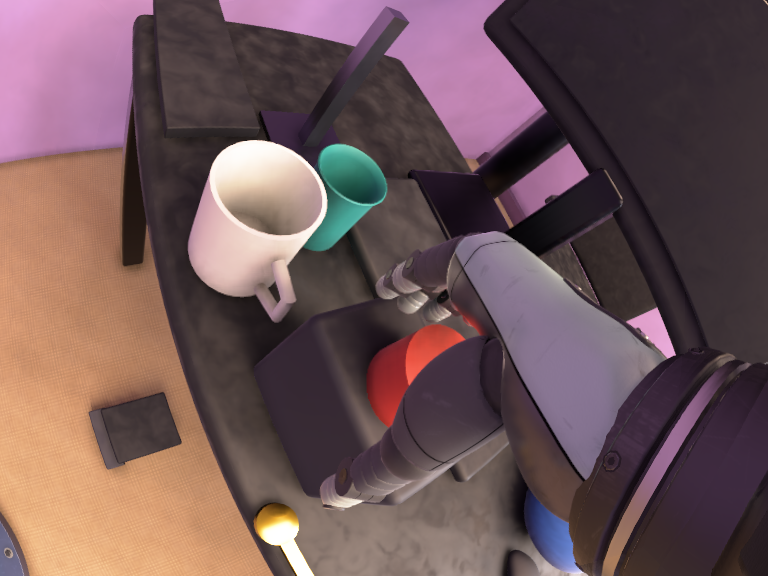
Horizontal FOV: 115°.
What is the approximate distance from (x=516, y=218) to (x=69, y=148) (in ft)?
7.851

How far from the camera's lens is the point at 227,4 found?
79.7 cm

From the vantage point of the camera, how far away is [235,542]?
2.686 ft

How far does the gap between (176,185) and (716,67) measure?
62.6cm

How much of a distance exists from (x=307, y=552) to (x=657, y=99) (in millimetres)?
609

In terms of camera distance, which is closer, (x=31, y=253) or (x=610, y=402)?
(x=610, y=402)

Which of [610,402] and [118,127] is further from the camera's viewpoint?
[118,127]

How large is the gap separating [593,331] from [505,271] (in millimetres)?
37

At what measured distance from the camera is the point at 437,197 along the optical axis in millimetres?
574

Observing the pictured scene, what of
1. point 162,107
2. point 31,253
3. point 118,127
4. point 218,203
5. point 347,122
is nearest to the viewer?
point 218,203

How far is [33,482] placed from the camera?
57.5cm

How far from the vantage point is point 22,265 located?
75.2 cm

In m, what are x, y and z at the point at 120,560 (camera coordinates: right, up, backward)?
(-0.658, -0.680, -0.623)

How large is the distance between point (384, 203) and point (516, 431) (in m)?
0.441

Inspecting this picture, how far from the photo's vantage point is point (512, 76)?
1.672 metres

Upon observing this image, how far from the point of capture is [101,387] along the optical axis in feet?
2.605

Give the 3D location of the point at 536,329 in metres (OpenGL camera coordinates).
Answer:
(0.036, -0.010, -0.085)

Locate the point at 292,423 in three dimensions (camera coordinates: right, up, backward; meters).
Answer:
(-0.071, -0.105, -0.278)

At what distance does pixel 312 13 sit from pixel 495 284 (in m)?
1.223

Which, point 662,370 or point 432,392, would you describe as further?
point 432,392

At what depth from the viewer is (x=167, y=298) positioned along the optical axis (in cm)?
31.4

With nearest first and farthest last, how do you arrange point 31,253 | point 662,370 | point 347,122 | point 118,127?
point 662,370
point 347,122
point 31,253
point 118,127

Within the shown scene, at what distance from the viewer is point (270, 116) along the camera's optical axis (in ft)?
1.517
